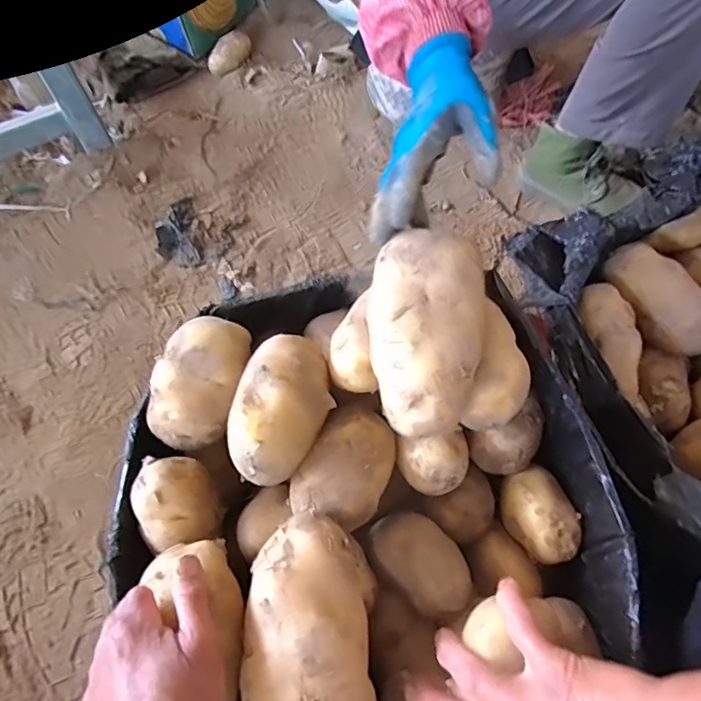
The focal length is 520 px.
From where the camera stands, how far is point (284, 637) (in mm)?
322

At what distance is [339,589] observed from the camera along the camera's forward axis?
1.111ft

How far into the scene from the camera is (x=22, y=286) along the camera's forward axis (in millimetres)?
870

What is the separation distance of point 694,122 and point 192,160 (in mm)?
887

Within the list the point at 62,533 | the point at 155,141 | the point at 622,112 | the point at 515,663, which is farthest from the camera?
the point at 155,141

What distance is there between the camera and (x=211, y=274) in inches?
33.70

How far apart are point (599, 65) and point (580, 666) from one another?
740 mm

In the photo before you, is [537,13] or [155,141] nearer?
[537,13]

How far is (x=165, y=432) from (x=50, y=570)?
362 millimetres

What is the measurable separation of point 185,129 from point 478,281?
33.07 inches

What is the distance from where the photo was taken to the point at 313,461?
419 mm

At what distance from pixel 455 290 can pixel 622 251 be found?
11.38 inches

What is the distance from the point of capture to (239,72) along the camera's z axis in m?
1.135

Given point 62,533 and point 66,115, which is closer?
point 62,533

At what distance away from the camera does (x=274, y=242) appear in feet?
2.894

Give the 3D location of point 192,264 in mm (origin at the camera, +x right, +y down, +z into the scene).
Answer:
(-268, -146, 872)

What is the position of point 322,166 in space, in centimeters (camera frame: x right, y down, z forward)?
(-5.4, -35.6, 99.6)

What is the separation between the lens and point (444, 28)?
0.454 m

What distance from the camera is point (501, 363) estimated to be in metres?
0.404

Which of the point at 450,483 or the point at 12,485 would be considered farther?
the point at 12,485

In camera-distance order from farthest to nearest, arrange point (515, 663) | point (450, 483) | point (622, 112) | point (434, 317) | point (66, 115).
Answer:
point (66, 115) > point (622, 112) > point (450, 483) > point (434, 317) > point (515, 663)

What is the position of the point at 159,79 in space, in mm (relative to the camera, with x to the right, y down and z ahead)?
(-412, -583, 1109)

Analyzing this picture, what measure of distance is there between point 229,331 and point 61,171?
2.356 ft
